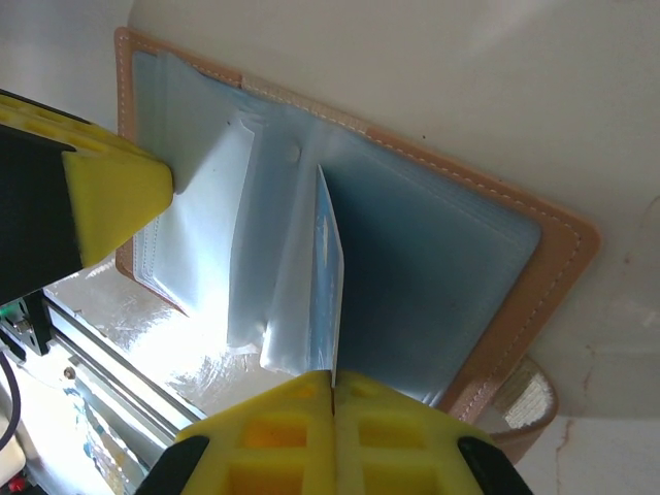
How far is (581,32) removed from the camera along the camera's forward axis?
7.4 cm

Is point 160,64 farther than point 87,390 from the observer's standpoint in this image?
No

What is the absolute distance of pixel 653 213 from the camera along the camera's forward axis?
0.079 m

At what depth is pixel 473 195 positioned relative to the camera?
0.311ft

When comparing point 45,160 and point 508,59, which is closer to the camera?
point 508,59

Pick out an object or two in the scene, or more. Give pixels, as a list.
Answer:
- blue credit card (333, 278)

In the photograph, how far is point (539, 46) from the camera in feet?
0.258

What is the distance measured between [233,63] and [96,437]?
1.050ft

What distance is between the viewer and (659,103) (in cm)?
7.2

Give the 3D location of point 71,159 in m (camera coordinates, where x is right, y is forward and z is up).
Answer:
(-0.069, 0.108, 0.024)

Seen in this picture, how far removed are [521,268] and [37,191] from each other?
12.6 centimetres

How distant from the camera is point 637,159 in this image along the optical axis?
0.252 feet

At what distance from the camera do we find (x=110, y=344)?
26.2 centimetres

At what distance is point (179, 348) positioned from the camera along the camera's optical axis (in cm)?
21.1

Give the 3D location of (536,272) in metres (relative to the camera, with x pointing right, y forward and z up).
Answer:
(0.049, 0.095, -0.006)

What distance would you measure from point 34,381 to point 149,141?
1.236 feet

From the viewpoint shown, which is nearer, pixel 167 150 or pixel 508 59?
pixel 508 59

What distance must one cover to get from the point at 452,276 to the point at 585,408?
1.85 inches
